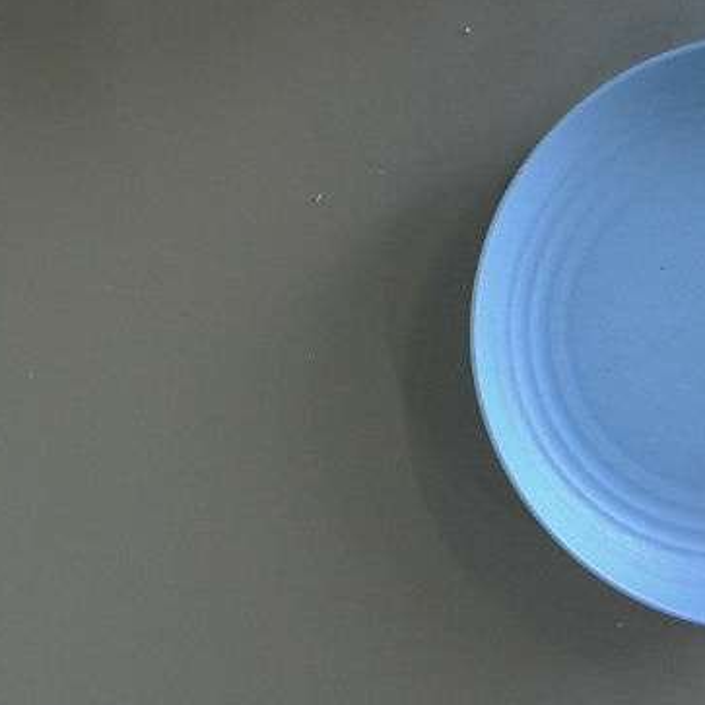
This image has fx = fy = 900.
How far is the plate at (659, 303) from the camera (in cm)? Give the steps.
Physical size: about 21.2 cm
Opposite edges: (659, 57), (659, 608)
Size in pixels = 608 - 57 = 551 px
Depth = focal length * physical size / size in pixels = 900 * 21.2 / 551 = 34.6 cm
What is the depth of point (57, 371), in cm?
37.3
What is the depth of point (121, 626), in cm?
37.2
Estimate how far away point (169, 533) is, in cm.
37.2
